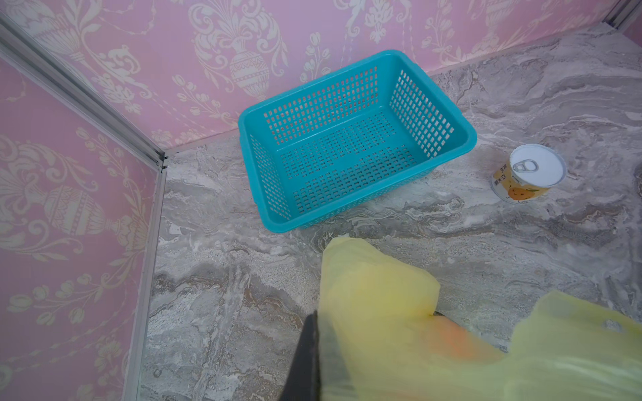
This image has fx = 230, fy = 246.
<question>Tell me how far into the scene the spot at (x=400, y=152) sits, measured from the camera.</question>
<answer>About 47.0 centimeters.</answer>
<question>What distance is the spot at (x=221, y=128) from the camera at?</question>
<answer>About 59.1 centimeters.</answer>
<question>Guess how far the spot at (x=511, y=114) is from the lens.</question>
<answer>About 47.1 centimeters.</answer>
